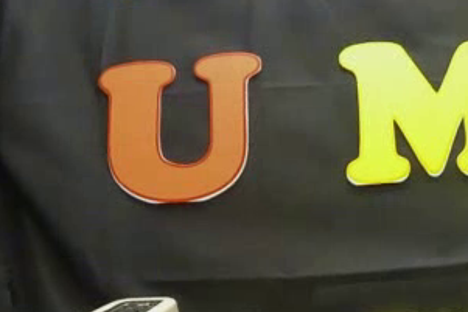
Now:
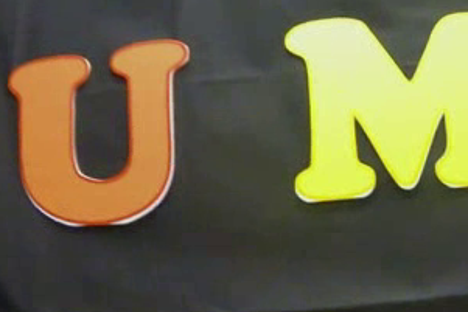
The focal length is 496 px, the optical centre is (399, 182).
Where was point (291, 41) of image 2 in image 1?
[344, 58]
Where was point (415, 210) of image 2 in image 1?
[441, 194]
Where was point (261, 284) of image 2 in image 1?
[316, 250]
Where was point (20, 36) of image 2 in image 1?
[109, 42]
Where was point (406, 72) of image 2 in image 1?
[434, 85]
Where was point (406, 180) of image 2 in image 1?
[434, 170]
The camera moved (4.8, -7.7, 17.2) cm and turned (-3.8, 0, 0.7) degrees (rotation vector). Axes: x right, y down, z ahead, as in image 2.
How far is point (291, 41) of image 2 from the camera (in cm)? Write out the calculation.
In image 1: (344, 58)
Lens distortion: too large to triangulate
Estimated depth ≈ 64.3 cm
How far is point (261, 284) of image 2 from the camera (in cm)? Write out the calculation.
In image 1: (316, 250)
Lens distortion: too large to triangulate
Estimated depth ≈ 62.1 cm
